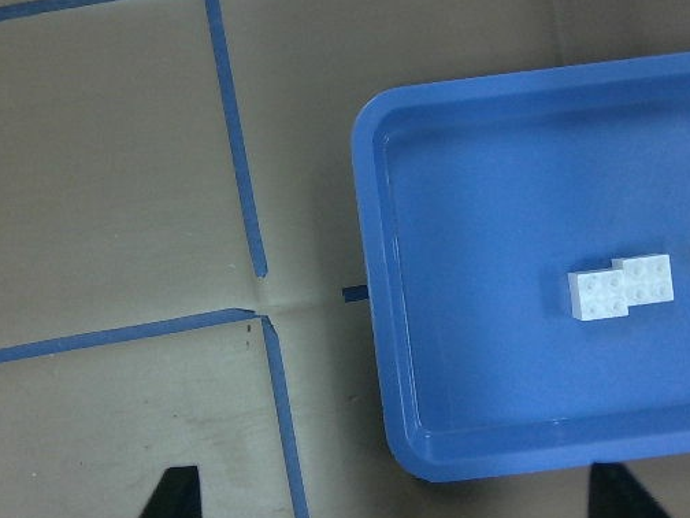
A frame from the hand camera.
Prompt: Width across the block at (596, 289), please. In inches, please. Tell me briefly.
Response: The block at (596, 289) is roughly 1.4 inches across.

